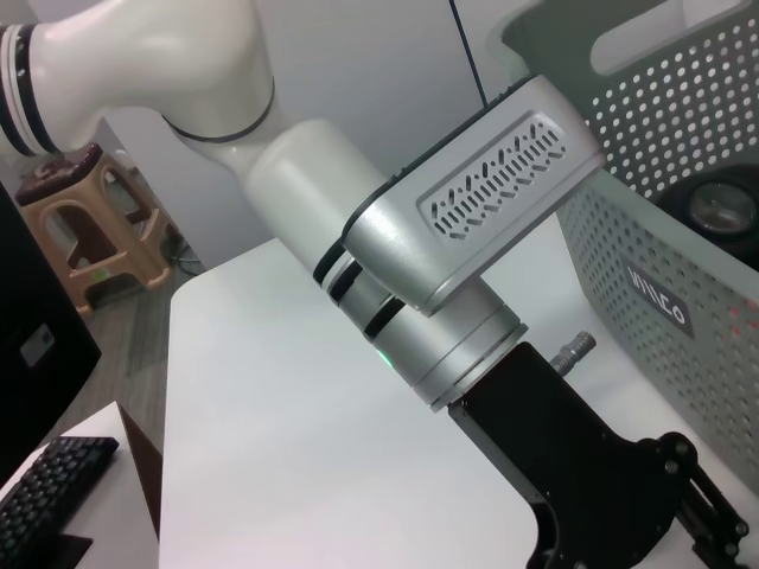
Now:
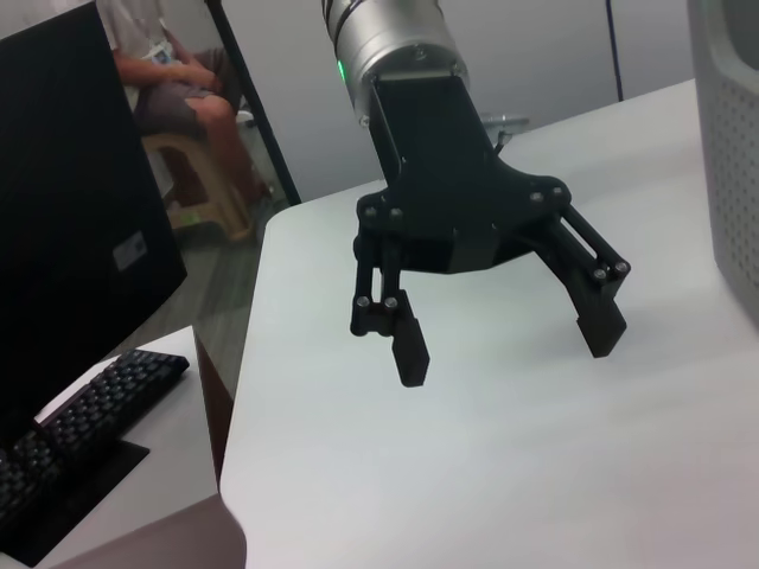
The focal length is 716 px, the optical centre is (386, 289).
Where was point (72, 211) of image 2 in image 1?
out of view
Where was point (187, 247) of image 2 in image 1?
[103, 303]
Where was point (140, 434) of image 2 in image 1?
[80, 524]
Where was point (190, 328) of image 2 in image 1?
[114, 404]
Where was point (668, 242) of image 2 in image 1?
[540, 278]
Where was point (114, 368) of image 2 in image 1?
[43, 460]
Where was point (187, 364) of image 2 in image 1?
[117, 444]
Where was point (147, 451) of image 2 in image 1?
[90, 541]
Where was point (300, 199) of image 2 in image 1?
[202, 266]
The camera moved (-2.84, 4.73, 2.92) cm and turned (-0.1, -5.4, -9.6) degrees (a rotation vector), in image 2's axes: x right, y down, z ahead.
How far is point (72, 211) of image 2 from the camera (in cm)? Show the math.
Same point in image 1: out of view, so can't triangulate
Depth: about 79.4 cm
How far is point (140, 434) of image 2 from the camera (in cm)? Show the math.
Same point in image 1: (80, 524)
Lens distortion: small
Without the rotation = (80, 524) rotated by (0.1, 5.4, 9.6) degrees = (124, 467)
Disparity in y = 467 - 434 = 33 px
Pixels from centre = 467 - 289 = 178 px
Depth = (focal length * move down - pixels from centre * move ahead) / disparity = (716 * 4.73 - 178 * 2.92) / 33 = (3386.68 - 519.76) / 33 = 2866.92 / 33 = 86.9 cm
